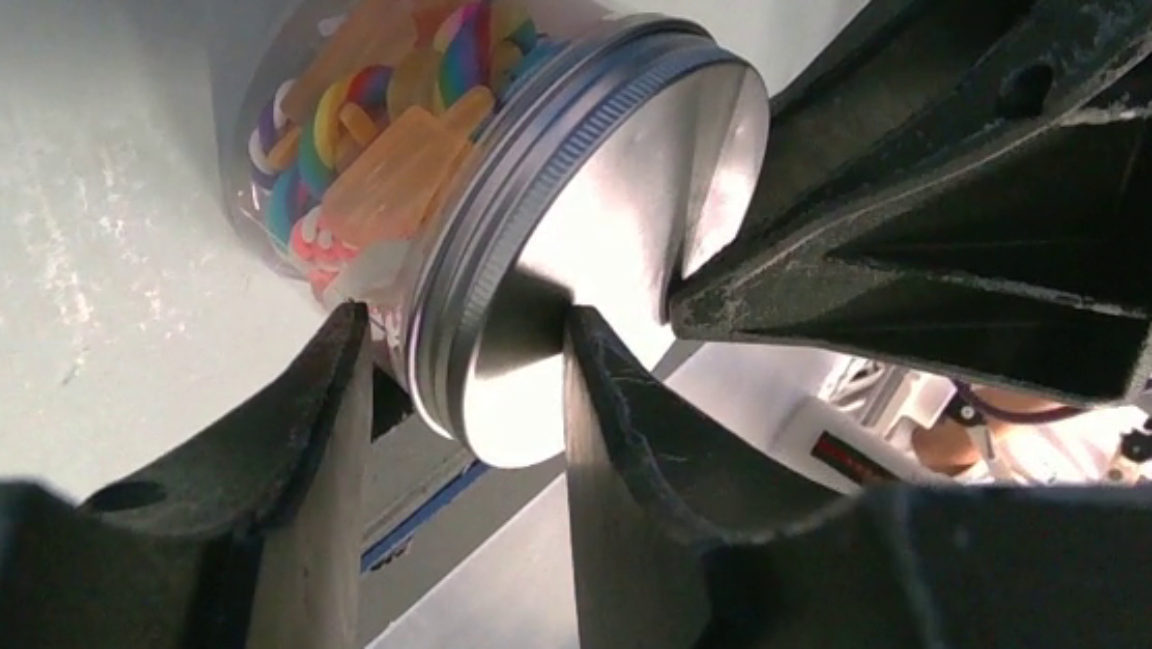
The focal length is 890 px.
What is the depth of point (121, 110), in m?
0.139
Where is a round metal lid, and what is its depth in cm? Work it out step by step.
Pixel: (599, 206)
Edges: (460, 439), (699, 31)
Size in the image = √((699 - 460)² + (439 - 31)²) = 473 px
Actual size ≈ 7.3 cm
Distance = focal length × actual size / size in the image = 890 × 7.3 / 473 = 13.7 cm
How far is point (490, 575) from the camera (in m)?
0.394
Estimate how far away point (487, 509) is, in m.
0.345
